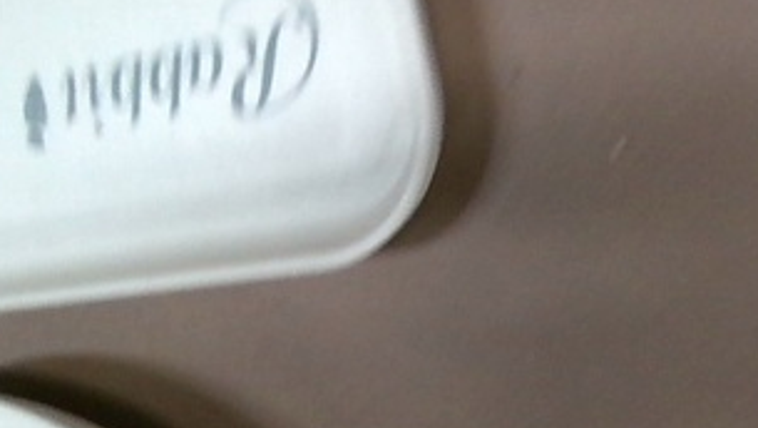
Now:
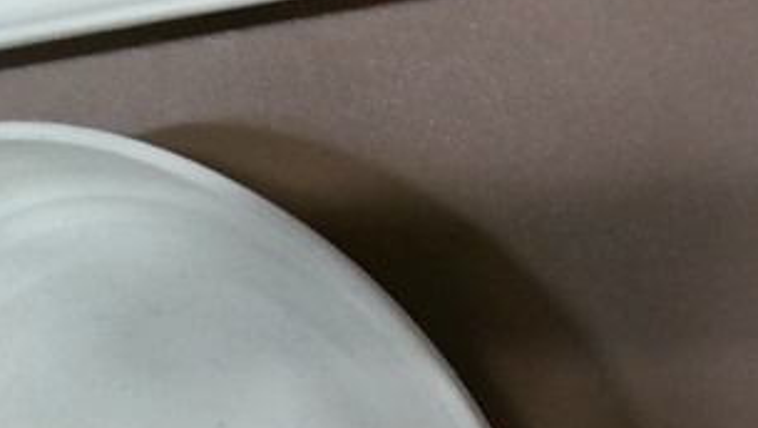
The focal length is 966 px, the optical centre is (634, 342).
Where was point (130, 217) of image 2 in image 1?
[17, 425]
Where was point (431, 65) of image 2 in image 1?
[209, 321]
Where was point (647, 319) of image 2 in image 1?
out of view
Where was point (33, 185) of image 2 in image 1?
out of view
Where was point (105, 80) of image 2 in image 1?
out of view
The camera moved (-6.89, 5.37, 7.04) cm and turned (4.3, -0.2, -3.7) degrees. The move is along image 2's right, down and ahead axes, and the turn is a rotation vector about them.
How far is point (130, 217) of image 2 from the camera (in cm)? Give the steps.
Same point in image 1: (17, 425)
Lens distortion: too large to triangulate
Depth: about 18.1 cm
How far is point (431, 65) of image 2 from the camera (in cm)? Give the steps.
Same point in image 1: (209, 321)
Lens distortion: small
With the camera's turn undone = (209, 321) rotated by (-4.3, 0.2, 3.7) degrees = (213, 366)
Disparity in y = 366 - 65 = 301 px
Pixels from centre = 366 - 342 = 24 px
Depth = (focal length * move down - pixels from centre * move ahead) / disparity = (966 * 5.37 - 24 * 7.04) / 301 = (5187.42 - 168.96) / 301 = 5018.46 / 301 = 16.7 cm
